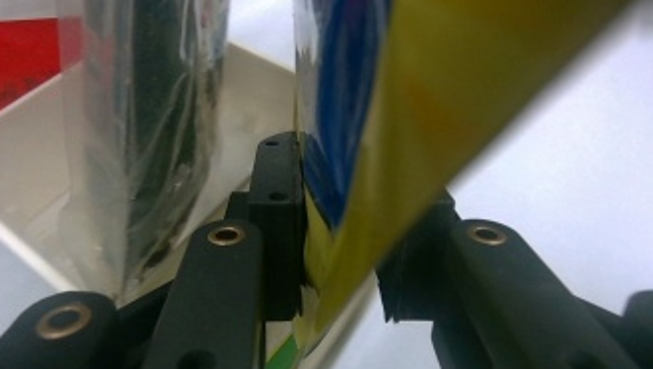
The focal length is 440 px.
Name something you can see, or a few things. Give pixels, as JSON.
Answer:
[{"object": "pouch", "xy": [440, 90]}]

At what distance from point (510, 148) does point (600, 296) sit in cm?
9.6

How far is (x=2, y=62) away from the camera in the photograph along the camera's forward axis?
6.39 inches

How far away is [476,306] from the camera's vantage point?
0.068 meters

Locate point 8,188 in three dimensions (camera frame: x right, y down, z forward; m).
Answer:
(-0.138, 0.002, 0.181)

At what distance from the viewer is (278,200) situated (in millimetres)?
89

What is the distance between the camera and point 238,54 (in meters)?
0.220

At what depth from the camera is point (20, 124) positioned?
17.2 cm

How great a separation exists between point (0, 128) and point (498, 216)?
0.235m

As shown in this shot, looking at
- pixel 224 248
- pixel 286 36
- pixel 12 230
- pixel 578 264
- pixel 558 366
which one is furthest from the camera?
pixel 286 36

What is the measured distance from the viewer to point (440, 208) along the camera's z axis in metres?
0.084

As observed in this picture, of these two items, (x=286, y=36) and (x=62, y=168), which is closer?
(x=62, y=168)

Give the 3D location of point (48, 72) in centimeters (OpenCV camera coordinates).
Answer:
(-11.8, -4.8, 17.8)

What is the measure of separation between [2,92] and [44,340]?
0.495 feet

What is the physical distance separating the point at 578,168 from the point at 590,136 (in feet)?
0.104

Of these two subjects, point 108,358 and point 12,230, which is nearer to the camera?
point 108,358

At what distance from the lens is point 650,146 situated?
0.910 ft

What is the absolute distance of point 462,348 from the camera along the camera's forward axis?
2.93 inches
